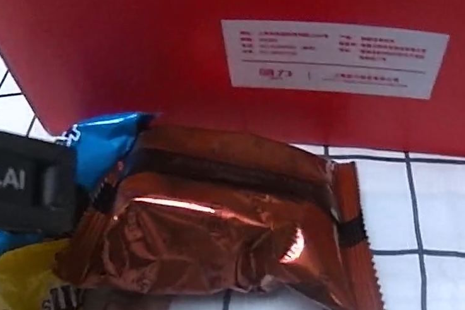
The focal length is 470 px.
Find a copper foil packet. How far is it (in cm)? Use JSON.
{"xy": [200, 209], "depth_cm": 13.9}
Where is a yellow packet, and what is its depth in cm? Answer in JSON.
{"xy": [17, 292], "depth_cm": 15.2}
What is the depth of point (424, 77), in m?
0.149
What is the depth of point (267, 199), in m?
0.142
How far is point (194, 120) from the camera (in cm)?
20.5
